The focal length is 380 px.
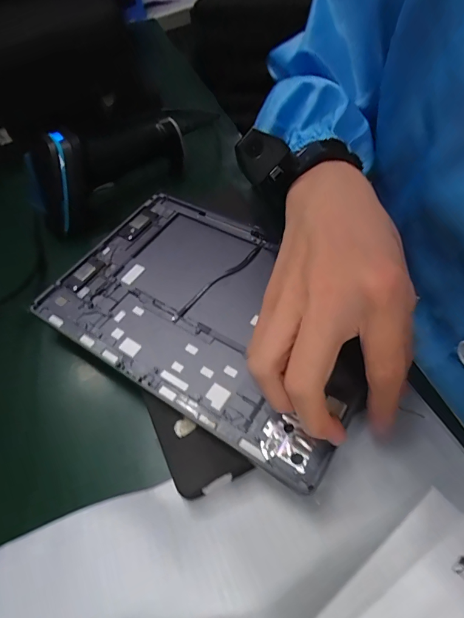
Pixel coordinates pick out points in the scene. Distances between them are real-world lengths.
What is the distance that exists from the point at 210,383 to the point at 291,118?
0.222 m

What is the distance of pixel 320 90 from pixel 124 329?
24.4 cm

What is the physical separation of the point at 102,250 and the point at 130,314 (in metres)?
0.081

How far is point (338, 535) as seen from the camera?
0.212 m

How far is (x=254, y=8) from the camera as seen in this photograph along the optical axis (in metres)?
0.725

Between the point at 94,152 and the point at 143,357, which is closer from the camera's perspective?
the point at 143,357

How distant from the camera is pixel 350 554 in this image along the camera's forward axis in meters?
0.205

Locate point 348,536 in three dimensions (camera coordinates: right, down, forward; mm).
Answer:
(65, 127, 211)

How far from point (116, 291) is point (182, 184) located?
180 mm

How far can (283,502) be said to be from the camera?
229mm

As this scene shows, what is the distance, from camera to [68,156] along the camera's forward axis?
349 mm

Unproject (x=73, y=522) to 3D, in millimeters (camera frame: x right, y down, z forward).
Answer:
(-94, 126, 223)

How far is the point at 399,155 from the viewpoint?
0.963 feet

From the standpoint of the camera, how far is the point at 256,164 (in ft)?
0.834

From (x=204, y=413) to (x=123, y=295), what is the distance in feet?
0.409

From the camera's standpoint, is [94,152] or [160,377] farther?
[94,152]

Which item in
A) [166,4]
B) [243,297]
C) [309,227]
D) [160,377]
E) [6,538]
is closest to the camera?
[309,227]

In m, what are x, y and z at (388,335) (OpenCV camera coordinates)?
(0.078, 0.013, 0.190)

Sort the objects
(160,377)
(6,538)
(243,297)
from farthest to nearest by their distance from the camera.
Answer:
(6,538), (243,297), (160,377)

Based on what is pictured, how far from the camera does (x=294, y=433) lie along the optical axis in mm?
232

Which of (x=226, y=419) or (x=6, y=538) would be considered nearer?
(x=226, y=419)

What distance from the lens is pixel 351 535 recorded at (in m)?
0.211

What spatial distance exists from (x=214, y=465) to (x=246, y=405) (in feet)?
0.136
